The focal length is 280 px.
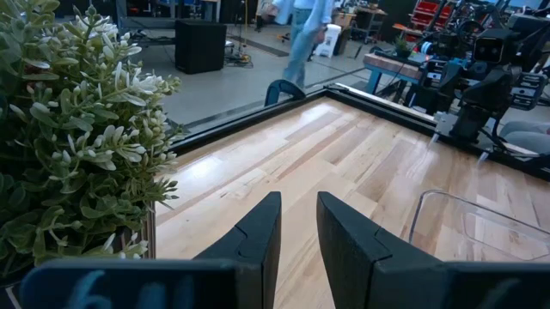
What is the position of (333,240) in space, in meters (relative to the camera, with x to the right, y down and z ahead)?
(0.017, 0.025, 0.083)

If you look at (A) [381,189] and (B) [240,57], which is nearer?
(A) [381,189]

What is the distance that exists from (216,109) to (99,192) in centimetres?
264.8

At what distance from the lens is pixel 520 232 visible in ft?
1.36

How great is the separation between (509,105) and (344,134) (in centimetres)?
29.0

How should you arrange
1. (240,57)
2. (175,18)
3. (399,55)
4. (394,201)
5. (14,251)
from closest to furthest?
(14,251)
(394,201)
(399,55)
(175,18)
(240,57)

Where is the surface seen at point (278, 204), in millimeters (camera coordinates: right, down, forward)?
(0, 16, 92)

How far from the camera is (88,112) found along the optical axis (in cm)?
11.6

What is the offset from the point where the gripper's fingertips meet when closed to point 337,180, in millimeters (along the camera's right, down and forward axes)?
(87, 19, 338)

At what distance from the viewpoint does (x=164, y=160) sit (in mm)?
140

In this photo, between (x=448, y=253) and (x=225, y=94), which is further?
(x=225, y=94)

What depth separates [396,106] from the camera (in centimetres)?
80.7

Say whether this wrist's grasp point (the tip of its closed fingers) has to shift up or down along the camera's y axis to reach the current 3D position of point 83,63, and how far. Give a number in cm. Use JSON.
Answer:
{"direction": "up", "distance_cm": 6.3}

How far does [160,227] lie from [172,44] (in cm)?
373.1

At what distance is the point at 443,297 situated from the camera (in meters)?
0.04

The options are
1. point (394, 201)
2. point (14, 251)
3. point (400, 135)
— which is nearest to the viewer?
point (14, 251)

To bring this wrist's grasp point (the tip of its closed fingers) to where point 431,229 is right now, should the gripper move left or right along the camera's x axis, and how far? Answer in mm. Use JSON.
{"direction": "right", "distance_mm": 206}

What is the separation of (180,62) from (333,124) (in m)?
3.20

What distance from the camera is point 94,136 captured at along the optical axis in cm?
11.9

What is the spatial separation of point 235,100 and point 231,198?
2.69m

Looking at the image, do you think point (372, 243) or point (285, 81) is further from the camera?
point (285, 81)

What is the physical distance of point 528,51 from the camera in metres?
0.49

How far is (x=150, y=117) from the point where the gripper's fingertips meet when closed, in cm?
8.8

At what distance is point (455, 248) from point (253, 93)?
303.5 cm

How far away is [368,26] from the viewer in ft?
15.71

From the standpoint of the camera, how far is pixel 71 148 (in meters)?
0.11

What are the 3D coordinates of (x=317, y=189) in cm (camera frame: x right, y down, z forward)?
(6.1, 4.8, 41.7)
